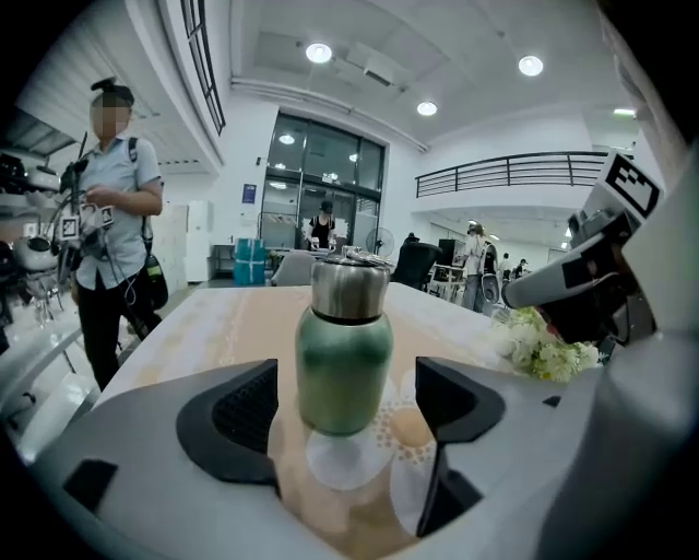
Measured from the camera, the steel lid at (351, 290) is 0.1 m away.
The camera is separated from pixel (437, 141) by 4.4 m.
The scene depth at pixel (233, 233) is 3.2 m.
Pixel (365, 345) sits 0.1 m from the camera.
The range from the camera to pixel (407, 318) is 0.3 m.
Going straight from the steel lid at (351, 290) to pixel (208, 220) covers 4.1 m.
The camera is separated from pixel (390, 208) by 5.0 m.
Taking depth into account, pixel (390, 208) and pixel (407, 318) are 5.4 m apart.
